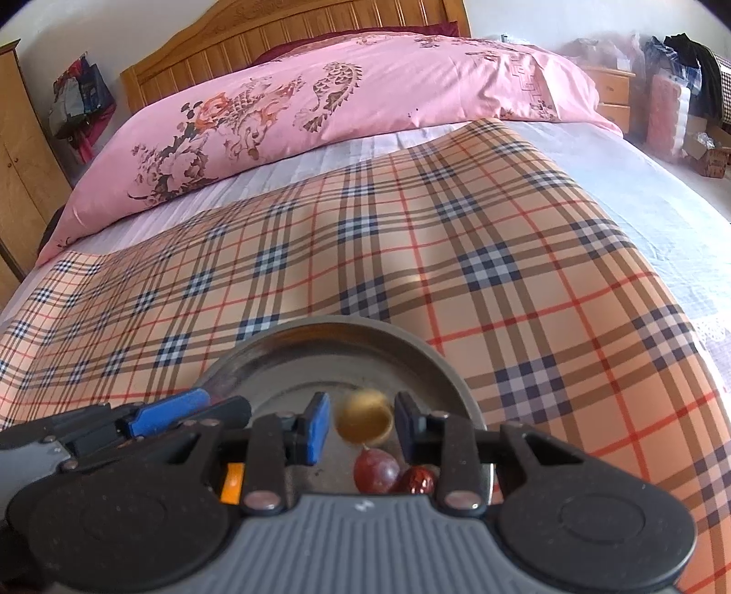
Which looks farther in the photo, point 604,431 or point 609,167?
point 609,167

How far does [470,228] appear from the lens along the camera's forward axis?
275 millimetres

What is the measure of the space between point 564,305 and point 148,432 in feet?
0.875

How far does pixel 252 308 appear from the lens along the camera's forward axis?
12.24 inches

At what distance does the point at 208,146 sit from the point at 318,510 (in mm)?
765

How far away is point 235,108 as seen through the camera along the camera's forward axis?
1.998 ft

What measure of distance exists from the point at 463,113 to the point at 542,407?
2.161 ft

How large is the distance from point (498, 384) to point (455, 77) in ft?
2.367

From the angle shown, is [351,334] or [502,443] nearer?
[502,443]

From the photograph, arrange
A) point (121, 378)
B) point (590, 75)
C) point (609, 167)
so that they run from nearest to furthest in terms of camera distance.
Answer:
point (121, 378), point (609, 167), point (590, 75)

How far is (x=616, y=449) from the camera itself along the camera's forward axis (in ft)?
0.446

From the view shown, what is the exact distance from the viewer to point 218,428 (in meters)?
0.084

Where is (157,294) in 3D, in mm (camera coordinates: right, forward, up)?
(-268, 386, 36)

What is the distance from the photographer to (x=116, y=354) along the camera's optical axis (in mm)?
327

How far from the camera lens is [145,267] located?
448mm

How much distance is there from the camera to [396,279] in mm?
260

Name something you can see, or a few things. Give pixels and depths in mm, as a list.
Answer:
- blurred yellow fruit [362,420]: 132 mm
- dark red grape-like fruit [376,470]: 168 mm
- shiny red date [418,479]: 161 mm
- round metal plate [346,327]: 229 mm

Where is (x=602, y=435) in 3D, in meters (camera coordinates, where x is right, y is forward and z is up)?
(0.130, 0.145, -0.062)
